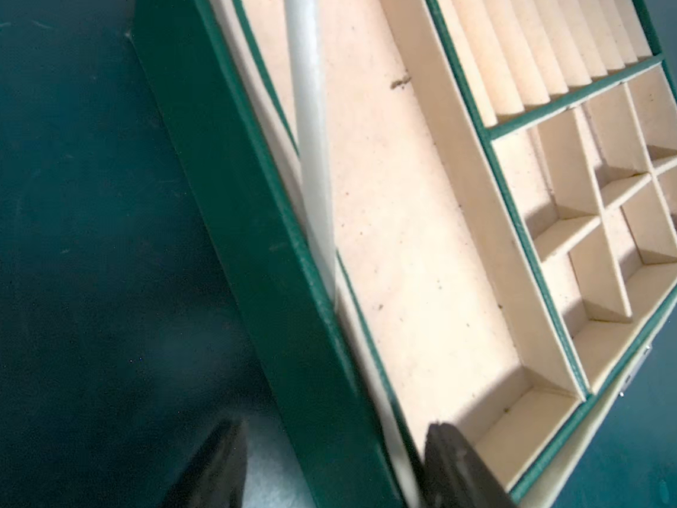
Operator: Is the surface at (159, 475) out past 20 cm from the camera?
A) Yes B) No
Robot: B
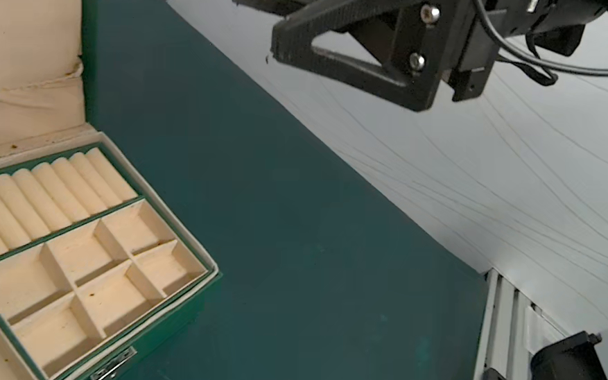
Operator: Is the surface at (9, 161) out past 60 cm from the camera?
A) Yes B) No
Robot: B
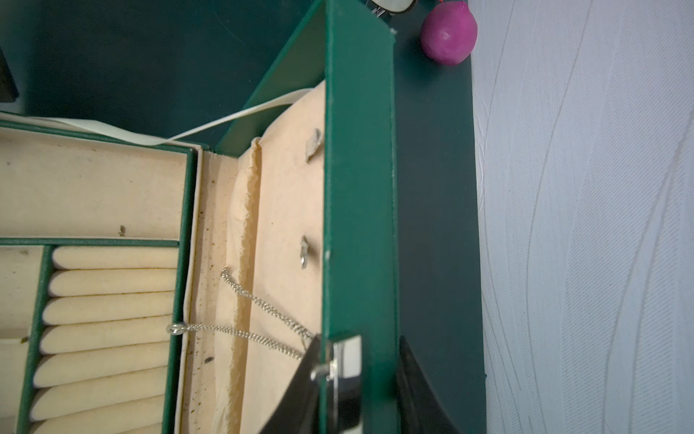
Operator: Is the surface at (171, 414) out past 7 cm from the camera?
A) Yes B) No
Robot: A
